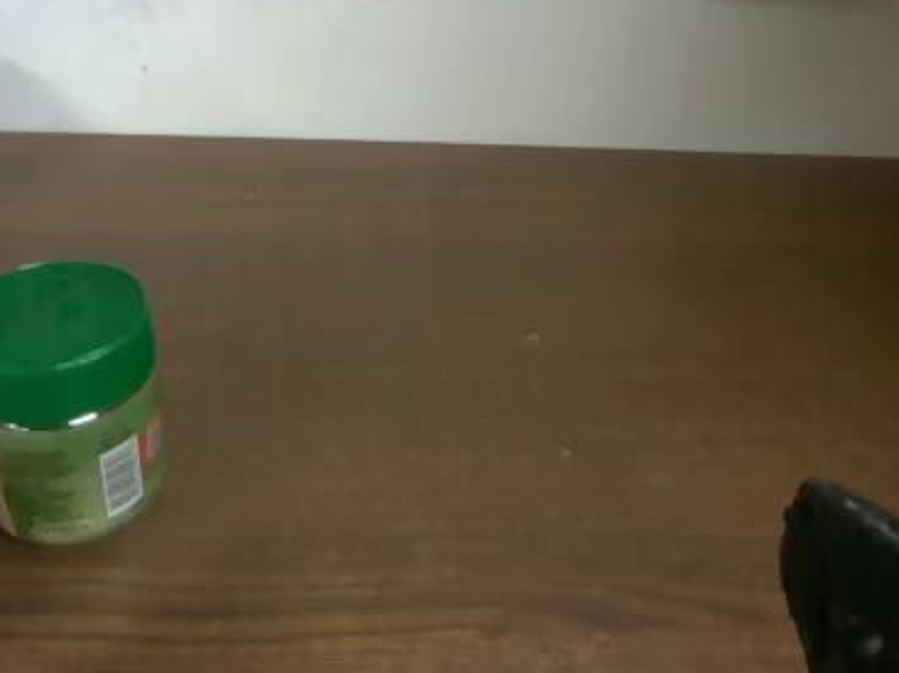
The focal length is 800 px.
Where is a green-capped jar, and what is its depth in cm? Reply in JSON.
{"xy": [47, 329], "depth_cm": 26.4}
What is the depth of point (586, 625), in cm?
27.3
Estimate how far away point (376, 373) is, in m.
0.39
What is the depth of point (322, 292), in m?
0.44
